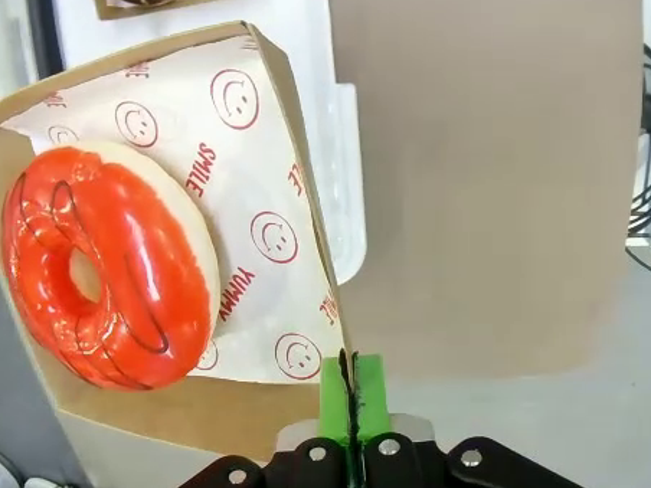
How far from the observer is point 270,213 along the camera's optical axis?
0.527ft

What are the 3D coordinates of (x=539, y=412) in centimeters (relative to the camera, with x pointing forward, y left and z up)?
(145.3, -65.7, -51.5)

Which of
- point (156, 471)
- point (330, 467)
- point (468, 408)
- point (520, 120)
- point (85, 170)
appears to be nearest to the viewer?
point (330, 467)

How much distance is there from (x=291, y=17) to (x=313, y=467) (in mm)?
365

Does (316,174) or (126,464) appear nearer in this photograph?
(316,174)

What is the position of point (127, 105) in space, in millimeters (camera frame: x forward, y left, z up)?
(157, 64, 45)

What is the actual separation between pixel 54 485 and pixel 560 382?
2411mm

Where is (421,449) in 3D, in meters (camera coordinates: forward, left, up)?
(0.108, -0.021, -0.045)

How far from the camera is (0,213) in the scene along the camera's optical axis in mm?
176

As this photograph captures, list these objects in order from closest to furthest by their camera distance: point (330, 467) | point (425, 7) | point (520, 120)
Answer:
point (330, 467), point (425, 7), point (520, 120)

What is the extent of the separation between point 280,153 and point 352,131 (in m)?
0.26

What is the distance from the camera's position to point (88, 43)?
41.0 centimetres

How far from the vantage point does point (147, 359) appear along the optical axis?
15.6 cm

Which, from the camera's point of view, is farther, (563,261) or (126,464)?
(126,464)

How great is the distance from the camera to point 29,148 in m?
0.18

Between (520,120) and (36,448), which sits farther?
(36,448)

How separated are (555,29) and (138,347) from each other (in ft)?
1.27

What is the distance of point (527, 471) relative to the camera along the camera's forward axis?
0.09 meters

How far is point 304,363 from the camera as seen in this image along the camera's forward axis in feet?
0.61

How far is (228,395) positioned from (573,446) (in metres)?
1.69

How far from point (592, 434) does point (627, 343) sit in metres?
0.38

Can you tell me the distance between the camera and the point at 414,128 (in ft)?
1.39

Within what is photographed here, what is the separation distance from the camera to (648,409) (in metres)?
1.41
